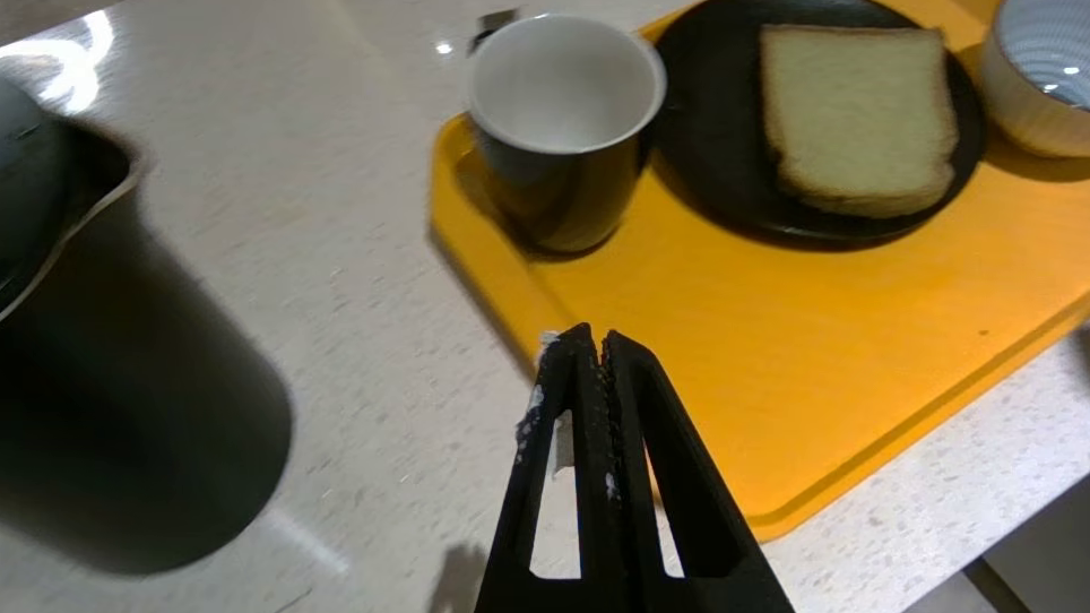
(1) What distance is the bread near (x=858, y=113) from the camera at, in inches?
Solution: 17
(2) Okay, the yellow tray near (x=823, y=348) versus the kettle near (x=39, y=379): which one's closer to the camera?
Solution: kettle
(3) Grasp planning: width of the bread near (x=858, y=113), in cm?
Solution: 11
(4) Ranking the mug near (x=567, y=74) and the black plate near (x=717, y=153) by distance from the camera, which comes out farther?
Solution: black plate
